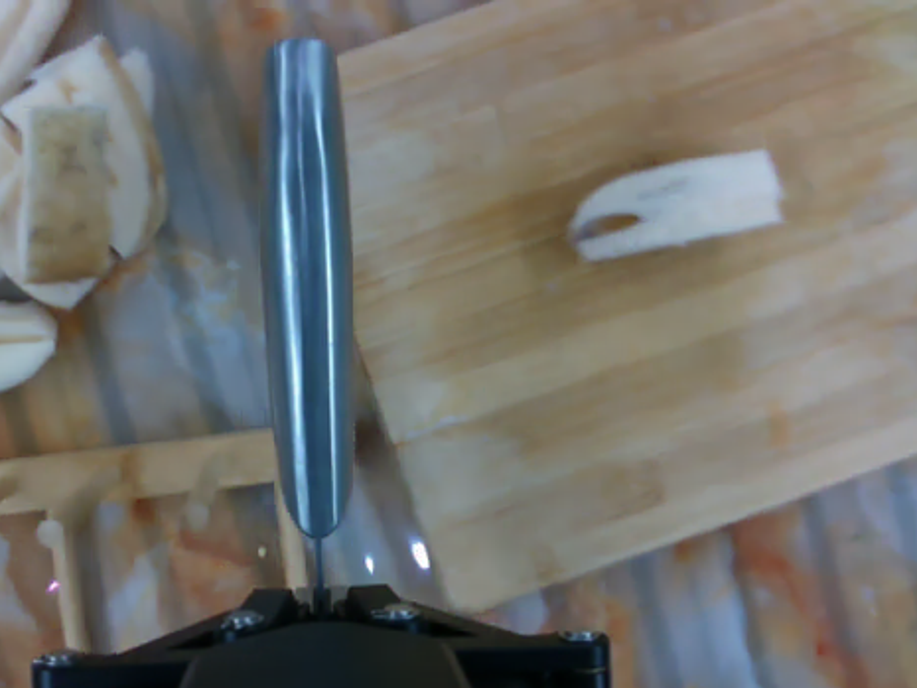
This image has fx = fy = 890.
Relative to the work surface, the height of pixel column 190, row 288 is zero millimetres.
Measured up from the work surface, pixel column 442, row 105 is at sixteen millimetres.
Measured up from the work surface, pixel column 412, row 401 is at seventeen millimetres.
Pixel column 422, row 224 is seventeen millimetres above the work surface.
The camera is three hundred seventy-nine millimetres above the work surface.
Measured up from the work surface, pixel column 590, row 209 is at thirty-seven millimetres.
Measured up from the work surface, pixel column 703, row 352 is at sixteen millimetres.
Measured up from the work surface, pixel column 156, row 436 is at zero millimetres.
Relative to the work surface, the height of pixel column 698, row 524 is sixteen millimetres.
